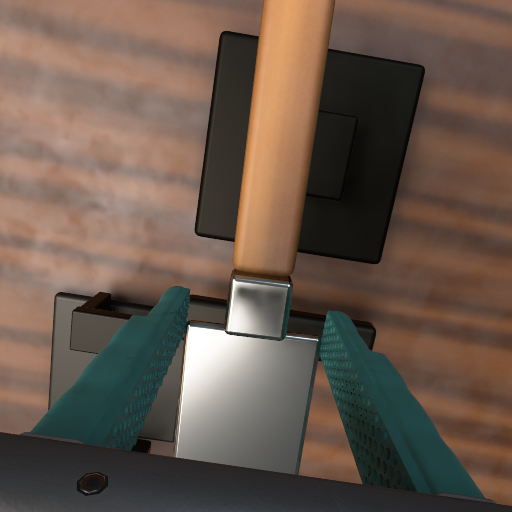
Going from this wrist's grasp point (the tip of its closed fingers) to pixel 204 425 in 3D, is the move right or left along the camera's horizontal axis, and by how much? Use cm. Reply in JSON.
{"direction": "left", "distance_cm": 2.7}

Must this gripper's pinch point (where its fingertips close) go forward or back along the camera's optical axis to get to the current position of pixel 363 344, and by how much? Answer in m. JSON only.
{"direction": "back", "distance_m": 0.040}

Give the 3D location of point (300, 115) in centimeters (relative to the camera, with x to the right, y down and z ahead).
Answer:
(1.9, -6.1, 17.2)

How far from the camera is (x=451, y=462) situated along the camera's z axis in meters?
0.100

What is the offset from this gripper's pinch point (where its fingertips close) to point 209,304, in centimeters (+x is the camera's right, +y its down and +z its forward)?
(-3.9, 0.8, 13.4)

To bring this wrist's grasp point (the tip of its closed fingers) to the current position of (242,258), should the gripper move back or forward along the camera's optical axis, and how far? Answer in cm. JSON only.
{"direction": "back", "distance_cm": 2.1}

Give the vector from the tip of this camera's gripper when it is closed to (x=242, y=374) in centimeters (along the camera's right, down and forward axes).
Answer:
(-0.7, 2.8, 0.0)

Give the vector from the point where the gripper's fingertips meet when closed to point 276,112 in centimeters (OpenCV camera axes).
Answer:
(0.9, -9.5, -3.4)

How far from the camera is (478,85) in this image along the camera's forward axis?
362 mm

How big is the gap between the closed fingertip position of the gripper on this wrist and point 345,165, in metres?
0.179

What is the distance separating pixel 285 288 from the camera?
0.184 meters

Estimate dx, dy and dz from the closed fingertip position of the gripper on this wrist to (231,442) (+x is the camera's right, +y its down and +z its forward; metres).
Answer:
(-0.013, 0.066, 0.008)

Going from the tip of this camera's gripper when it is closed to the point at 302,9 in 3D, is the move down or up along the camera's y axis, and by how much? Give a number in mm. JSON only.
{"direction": "up", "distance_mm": 134}

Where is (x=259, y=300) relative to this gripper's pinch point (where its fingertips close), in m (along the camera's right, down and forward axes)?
(0.002, -0.013, -0.021)

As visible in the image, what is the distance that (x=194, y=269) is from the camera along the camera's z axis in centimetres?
40.0

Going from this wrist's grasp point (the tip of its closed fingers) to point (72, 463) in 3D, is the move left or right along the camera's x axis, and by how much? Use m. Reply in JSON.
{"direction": "left", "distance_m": 0.031}

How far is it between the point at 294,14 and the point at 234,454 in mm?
214

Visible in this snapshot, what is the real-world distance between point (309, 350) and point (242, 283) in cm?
5.2

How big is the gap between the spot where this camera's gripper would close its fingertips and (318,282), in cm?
20.6

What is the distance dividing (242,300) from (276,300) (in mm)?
16
